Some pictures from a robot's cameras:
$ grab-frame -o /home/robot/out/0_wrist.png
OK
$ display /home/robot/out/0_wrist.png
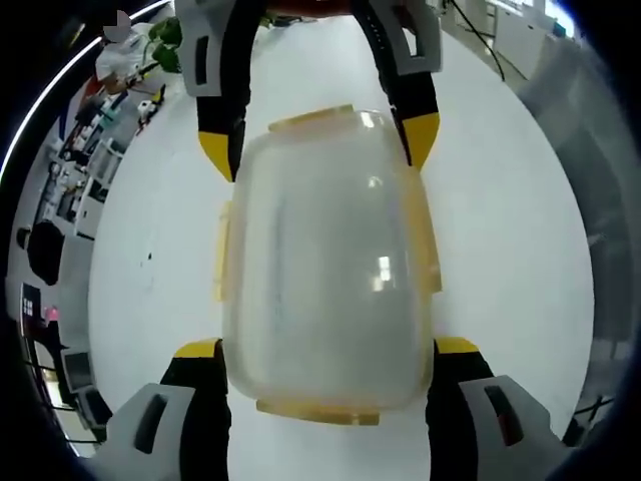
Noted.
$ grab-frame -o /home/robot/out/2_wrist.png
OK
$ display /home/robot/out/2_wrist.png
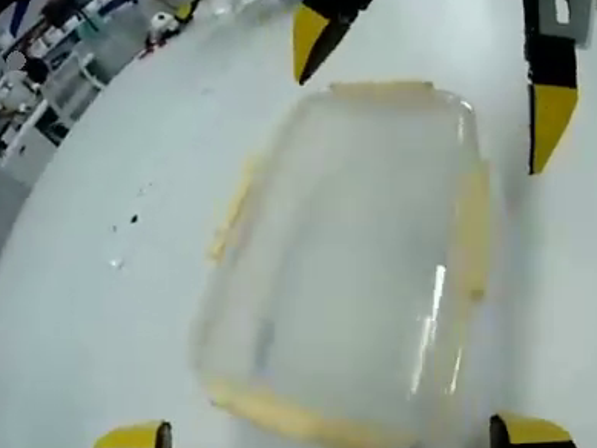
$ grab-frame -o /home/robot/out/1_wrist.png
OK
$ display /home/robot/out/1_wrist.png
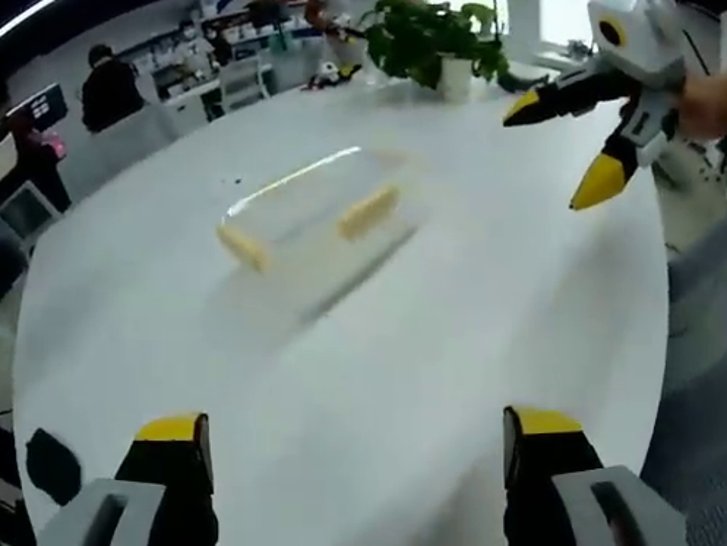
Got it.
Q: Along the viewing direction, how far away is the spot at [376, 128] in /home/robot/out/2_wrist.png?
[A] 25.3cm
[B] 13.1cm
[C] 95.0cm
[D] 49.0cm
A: [A] 25.3cm
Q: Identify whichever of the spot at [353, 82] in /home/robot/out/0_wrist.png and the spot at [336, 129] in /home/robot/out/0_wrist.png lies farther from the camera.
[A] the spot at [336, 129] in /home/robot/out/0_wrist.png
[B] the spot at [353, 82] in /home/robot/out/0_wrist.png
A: [B] the spot at [353, 82] in /home/robot/out/0_wrist.png
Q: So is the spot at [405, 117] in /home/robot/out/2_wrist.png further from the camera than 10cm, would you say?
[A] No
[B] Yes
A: [B] Yes
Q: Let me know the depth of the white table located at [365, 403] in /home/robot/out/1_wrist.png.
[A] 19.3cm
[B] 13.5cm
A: [A] 19.3cm
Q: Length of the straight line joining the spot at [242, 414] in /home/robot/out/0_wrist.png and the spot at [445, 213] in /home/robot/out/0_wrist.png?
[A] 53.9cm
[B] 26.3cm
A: [B] 26.3cm
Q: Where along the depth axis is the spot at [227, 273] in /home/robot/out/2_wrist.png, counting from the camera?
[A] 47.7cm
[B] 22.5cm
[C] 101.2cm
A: [B] 22.5cm
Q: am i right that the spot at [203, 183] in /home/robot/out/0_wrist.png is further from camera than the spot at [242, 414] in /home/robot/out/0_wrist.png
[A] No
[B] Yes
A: [B] Yes
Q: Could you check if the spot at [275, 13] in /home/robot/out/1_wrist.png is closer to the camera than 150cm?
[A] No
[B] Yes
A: [A] No
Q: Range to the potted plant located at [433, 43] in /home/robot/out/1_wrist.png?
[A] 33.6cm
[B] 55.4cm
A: [B] 55.4cm
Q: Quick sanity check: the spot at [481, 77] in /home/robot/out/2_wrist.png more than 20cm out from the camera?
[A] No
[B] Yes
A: [B] Yes
